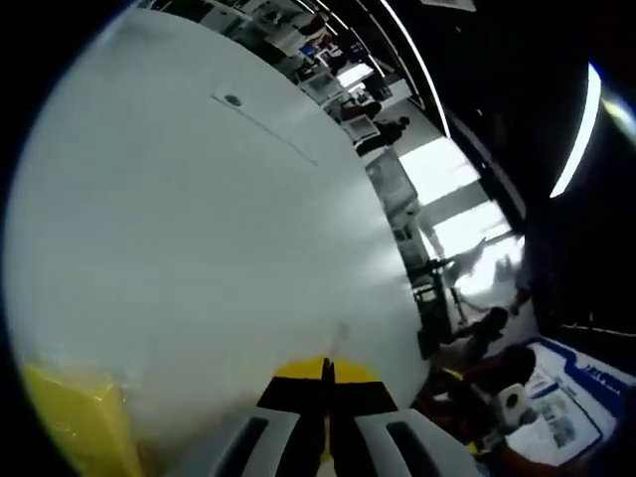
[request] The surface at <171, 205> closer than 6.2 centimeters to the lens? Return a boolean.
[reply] false
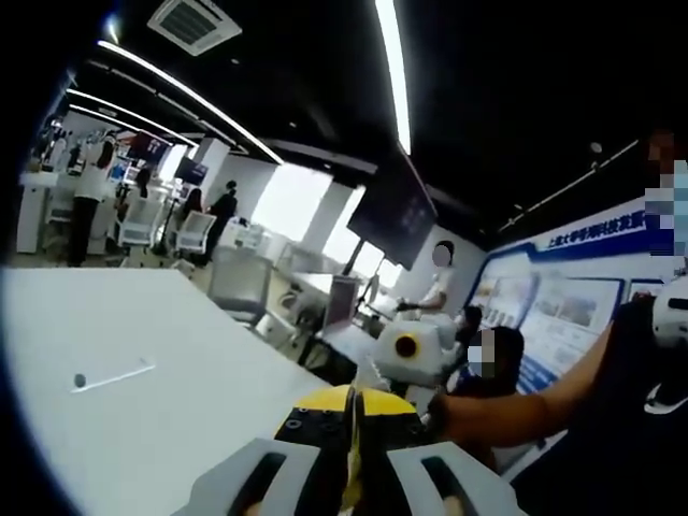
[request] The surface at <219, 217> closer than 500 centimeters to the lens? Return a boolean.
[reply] true
